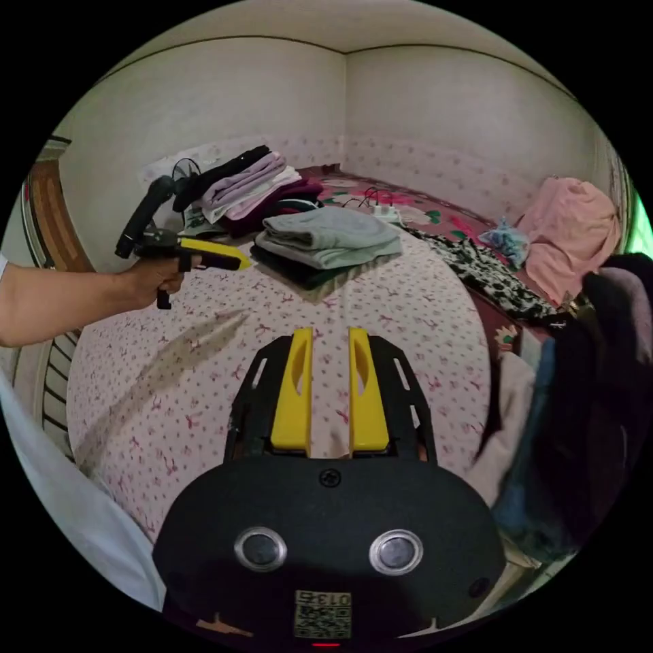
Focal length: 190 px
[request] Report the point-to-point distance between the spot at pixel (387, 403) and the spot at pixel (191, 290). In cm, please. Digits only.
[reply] 56.5
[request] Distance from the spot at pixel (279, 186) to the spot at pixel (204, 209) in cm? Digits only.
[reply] 28.3
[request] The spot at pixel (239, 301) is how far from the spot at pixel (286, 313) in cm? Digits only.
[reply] 12.5
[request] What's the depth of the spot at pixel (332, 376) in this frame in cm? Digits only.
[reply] 30.1
